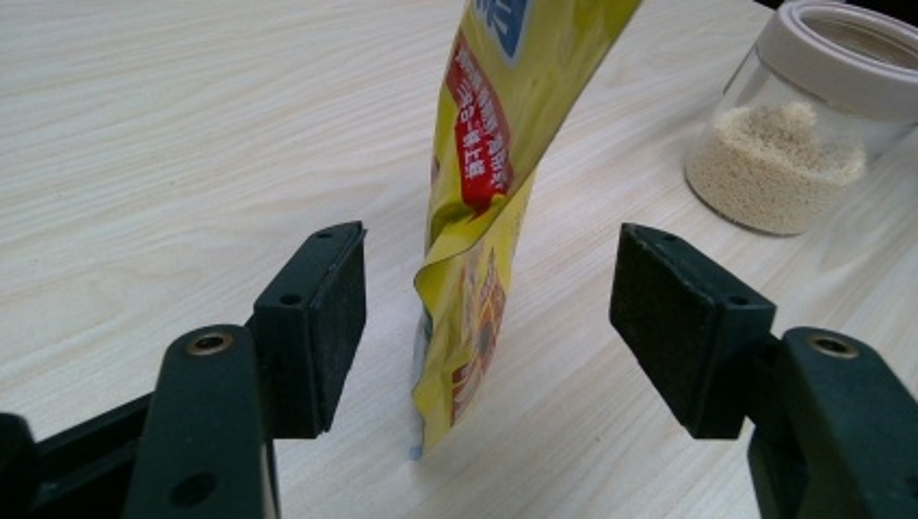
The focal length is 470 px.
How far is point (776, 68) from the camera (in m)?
0.21
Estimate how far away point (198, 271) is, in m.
0.20
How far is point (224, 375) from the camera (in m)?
0.06
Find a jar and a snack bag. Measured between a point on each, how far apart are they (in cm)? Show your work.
Jar: pixel (817, 107), depth: about 20.7 cm
Snack bag: pixel (531, 46), depth: about 6.4 cm
Difference in the image plane: about 15.5 cm
Depth difference = 20.7 - 6.4 = 14.3 cm
Total distance = sqrt(difference in the image plane^2 + depth difference^2) = sqrt(15.5^2 + 14.3^2) = 21.1 cm
